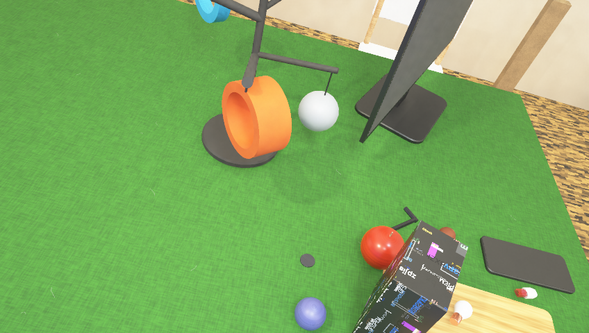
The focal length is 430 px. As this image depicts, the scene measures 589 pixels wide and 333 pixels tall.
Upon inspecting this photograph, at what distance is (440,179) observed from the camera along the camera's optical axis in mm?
853

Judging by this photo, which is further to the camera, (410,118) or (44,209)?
(410,118)

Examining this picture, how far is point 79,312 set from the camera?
0.53 metres

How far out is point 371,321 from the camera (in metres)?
0.53

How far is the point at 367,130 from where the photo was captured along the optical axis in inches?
29.08

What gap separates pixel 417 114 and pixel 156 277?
674 millimetres

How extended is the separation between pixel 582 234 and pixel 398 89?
1.99m

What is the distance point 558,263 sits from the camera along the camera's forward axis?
750mm

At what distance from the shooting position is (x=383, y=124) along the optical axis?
92.6 centimetres

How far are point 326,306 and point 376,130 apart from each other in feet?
1.44

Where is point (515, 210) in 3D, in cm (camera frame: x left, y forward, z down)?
(-43.4, 83.5, 8.6)

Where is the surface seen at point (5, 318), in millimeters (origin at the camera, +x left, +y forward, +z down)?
(345, 509, 182)

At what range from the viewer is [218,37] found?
104.8cm

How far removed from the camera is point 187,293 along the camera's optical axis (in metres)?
0.58

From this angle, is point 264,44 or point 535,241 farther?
point 264,44

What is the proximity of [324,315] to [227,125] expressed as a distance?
0.945ft

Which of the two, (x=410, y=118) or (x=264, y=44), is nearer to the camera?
(x=410, y=118)
